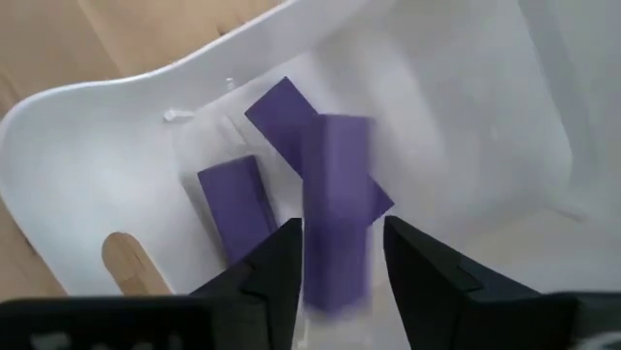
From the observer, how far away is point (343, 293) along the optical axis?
0.109 meters

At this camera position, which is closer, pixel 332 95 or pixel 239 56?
pixel 239 56

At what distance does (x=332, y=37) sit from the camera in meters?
0.142

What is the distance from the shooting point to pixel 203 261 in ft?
0.549

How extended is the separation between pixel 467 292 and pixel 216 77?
110mm

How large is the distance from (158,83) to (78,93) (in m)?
0.023

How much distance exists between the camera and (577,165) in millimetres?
151

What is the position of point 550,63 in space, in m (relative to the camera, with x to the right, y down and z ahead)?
(0.108, -0.052, 0.143)

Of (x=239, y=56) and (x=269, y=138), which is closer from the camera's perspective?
(x=239, y=56)

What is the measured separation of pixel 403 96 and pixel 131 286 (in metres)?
0.174

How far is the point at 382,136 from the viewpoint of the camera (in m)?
0.151

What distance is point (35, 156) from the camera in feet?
0.266

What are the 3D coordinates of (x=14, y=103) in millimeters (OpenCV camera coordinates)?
(-148, -35, 152)

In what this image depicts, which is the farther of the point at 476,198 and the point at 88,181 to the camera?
the point at 476,198

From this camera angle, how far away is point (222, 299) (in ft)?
0.130

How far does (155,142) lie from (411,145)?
0.118m

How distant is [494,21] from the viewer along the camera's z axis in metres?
0.141

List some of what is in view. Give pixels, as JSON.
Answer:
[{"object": "purple bar", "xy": [334, 219]}]
